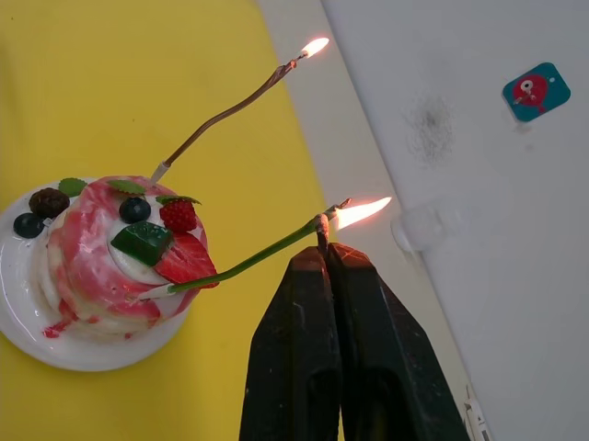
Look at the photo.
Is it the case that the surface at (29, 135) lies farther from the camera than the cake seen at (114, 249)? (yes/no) Yes.
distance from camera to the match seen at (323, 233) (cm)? 10.7 cm.
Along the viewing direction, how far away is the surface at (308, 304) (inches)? 2.7 in.
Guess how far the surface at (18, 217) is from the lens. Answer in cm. 20.1 cm.
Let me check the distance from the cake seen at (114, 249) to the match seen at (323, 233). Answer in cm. 11.8 cm.
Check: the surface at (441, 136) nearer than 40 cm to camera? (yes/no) No.
